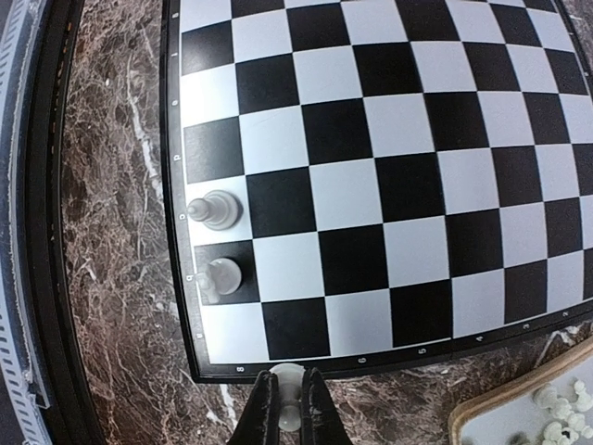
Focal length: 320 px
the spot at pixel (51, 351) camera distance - 7.4 inches
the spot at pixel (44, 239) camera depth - 7.4 inches
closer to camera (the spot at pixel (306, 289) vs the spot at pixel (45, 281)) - the spot at pixel (306, 289)
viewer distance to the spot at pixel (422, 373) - 6.2 inches
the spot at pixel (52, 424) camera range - 7.5 inches
